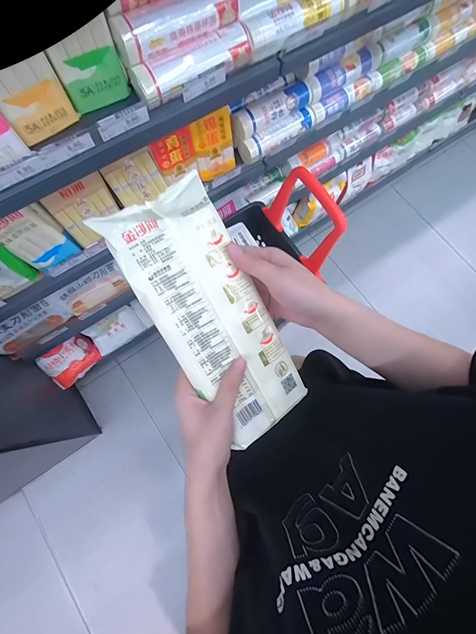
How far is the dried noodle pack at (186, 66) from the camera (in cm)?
61.0
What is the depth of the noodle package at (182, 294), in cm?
33.3
